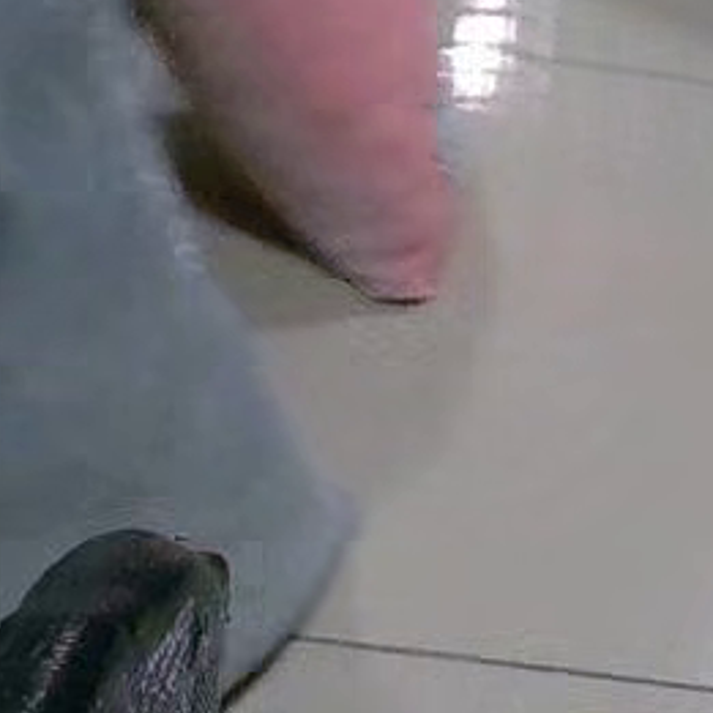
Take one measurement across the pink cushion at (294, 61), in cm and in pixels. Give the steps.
Physical size ≈ 14.8 cm
Endpoints: (191, 93), (432, 20)
Apparent size = √((432 - 191)² + (93 - 20)²) = 252 px
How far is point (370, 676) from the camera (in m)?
0.58
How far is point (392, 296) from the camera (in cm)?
72.8
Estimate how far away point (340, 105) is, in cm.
62.7
